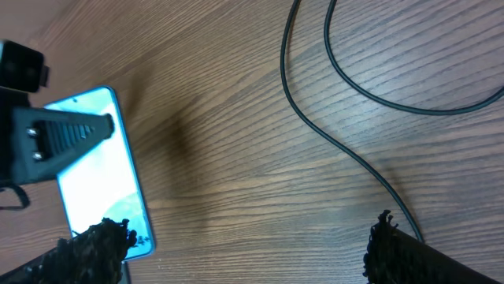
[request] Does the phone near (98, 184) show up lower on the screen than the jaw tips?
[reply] No.
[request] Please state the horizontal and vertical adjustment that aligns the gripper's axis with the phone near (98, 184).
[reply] It's 5.5 inches to the left and 2.4 inches down in the gripper's frame.
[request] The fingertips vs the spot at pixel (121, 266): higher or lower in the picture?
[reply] The fingertips are higher in the picture.
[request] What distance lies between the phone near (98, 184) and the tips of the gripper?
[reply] Around 7.7 inches, I'd say.
